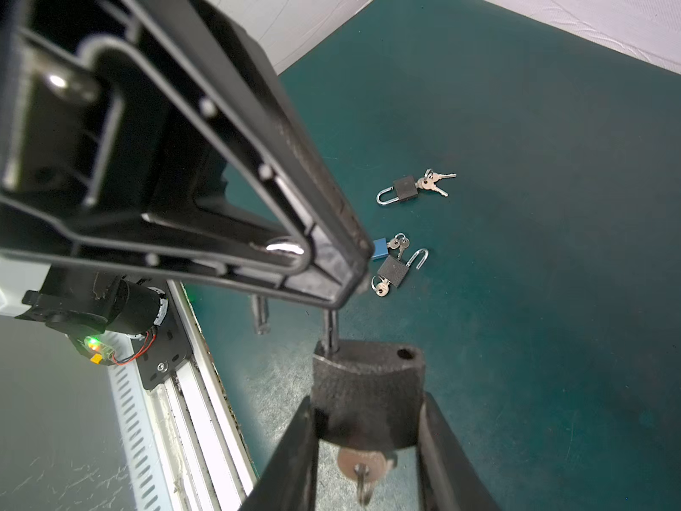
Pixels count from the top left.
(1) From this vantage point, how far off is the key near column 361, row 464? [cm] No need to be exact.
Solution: About 9 centimeters from the camera.
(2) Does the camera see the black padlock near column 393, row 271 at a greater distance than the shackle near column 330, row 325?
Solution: yep
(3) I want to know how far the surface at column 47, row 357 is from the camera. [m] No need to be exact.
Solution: Close to 0.49 meters.
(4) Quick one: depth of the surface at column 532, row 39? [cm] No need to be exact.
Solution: Roughly 44 centimeters from the viewpoint.
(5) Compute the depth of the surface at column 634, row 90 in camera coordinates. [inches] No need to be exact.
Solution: It's about 14 inches away.
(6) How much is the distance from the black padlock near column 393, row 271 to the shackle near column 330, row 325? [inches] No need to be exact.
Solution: My estimate is 11 inches.
